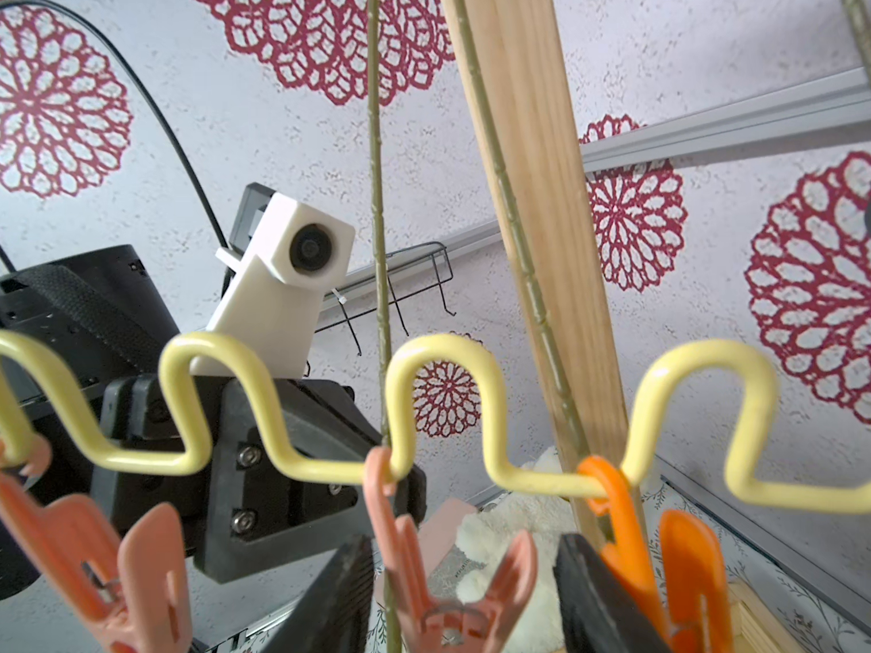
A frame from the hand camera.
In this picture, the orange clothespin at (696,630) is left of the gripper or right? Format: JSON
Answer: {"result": "right"}
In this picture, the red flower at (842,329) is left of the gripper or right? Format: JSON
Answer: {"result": "right"}
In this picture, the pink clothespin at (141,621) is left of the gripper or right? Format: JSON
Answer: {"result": "left"}
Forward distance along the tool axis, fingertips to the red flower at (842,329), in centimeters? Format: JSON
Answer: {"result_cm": 22.7}
